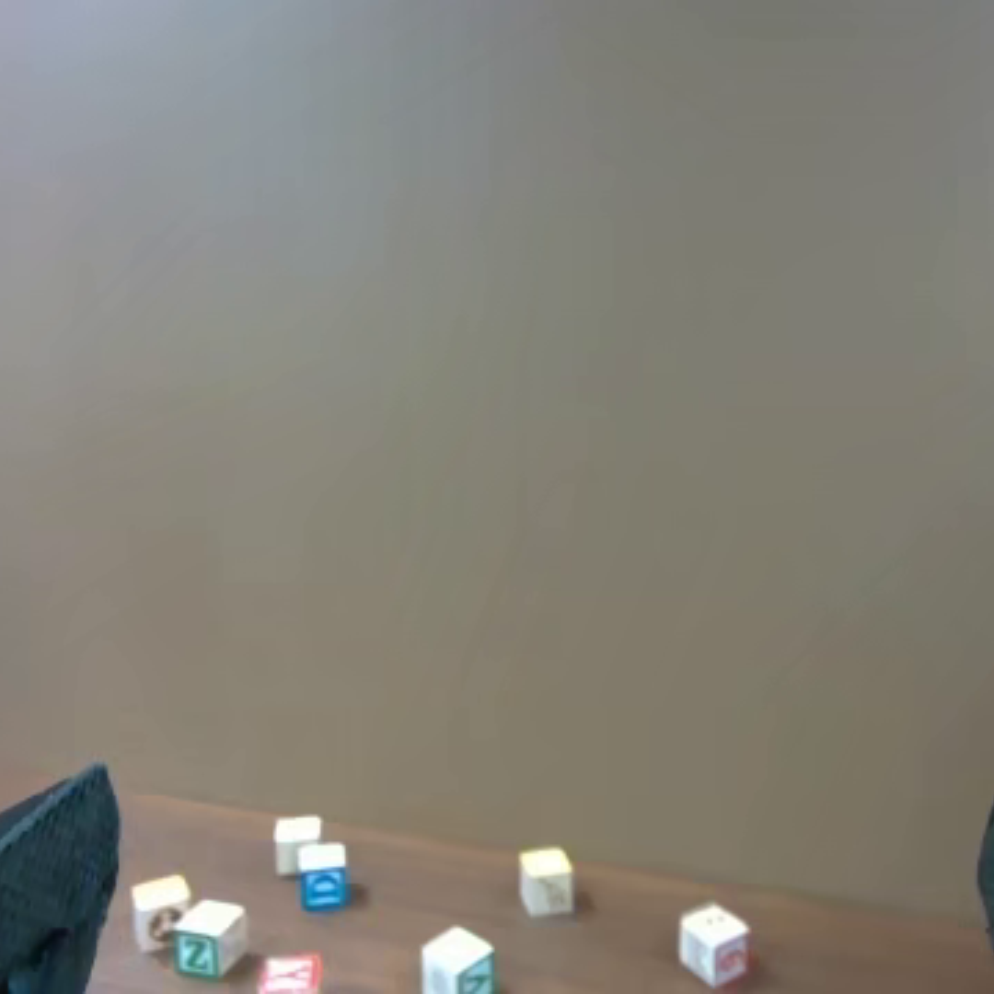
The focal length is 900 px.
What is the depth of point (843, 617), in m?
0.599
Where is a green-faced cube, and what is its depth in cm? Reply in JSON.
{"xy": [213, 926], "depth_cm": 53.4}
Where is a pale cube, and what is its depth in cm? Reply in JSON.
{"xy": [299, 829], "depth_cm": 65.3}
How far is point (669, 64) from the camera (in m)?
0.588
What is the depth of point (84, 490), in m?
0.764
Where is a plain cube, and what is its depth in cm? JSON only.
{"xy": [545, 868], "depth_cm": 60.3}
